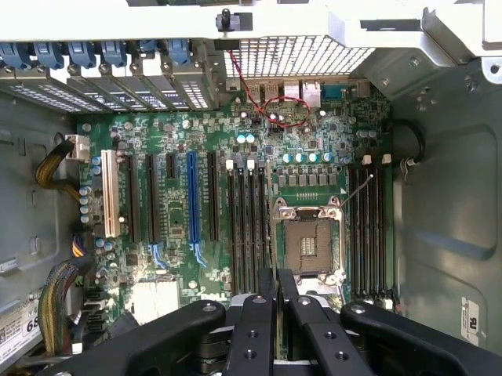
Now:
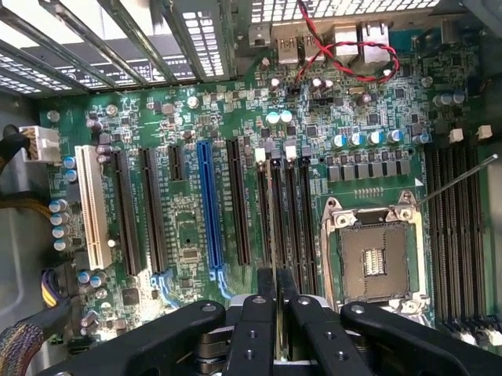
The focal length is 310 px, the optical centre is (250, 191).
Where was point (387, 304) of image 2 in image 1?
[316, 277]
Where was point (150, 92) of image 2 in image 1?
[156, 115]
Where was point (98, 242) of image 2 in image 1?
[112, 218]
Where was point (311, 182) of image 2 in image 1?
[265, 186]
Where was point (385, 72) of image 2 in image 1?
[321, 112]
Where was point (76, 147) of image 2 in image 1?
[102, 151]
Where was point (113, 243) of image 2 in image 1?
[123, 219]
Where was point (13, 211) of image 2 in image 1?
[56, 192]
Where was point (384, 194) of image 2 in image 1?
[318, 198]
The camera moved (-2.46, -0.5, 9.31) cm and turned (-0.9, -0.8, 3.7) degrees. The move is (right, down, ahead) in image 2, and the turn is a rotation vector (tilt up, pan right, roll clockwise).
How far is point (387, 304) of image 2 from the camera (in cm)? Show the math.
Match in image 1: (316, 277)
Lens distortion: small
Without the rotation = (316, 277) rotated by (0.9, 0.8, -3.7) degrees = (326, 267)
Shift in x = 326 − 387 = -61 px
Pixels from centre = 326 − 250 = 76 px
Depth = (focal length × move right − pixels from centre × move ahead) / shift = (310 × (-2.46) − 76 × 9.31) / (-61) = (-762.6 − 707.56) / (-61) = -1470.16 / (-61) = 24.1 cm
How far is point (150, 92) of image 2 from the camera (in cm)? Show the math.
Match in image 1: (156, 115)
Lens distortion: small
Without the rotation = (156, 115) rotated by (0.9, 0.8, -3.7) degrees = (156, 116)
Shift in y = 116 − 92 = 24 px
Pixels from centre = 116 − 191 = -75 px
Depth = (focal length × move down − pixels from centre × move ahead) / shift = (310 × (-0.5) − (-75) × 9.31) / 24 = (-155 − (-698.25)) / 24 = 543.25 / 24 = 22.6 cm
